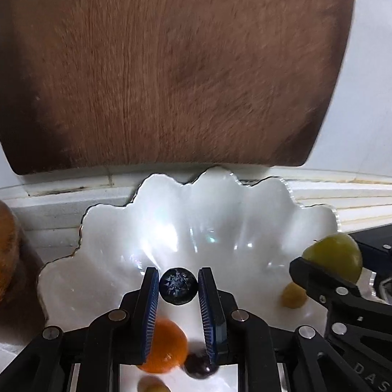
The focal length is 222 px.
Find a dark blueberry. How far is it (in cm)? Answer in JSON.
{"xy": [179, 284], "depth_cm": 11.9}
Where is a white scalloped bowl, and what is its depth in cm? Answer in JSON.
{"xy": [209, 217], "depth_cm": 21.6}
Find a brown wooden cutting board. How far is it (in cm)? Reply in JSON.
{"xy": [159, 70], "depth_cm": 11.3}
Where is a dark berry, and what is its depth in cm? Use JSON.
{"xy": [197, 367], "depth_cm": 13.2}
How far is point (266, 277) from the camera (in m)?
0.20
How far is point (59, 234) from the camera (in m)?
0.24
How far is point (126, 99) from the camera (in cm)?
12.6
